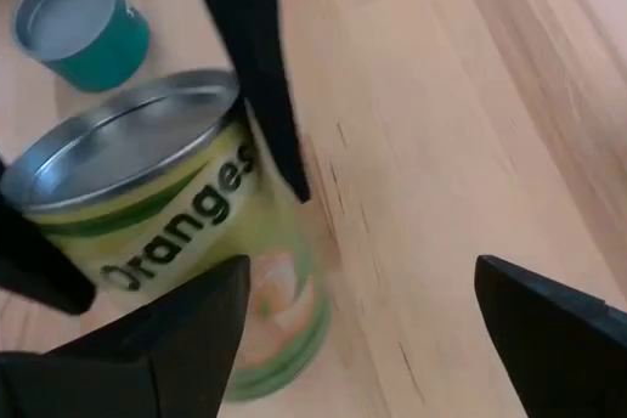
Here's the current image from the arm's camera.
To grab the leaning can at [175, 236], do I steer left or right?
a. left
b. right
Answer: a
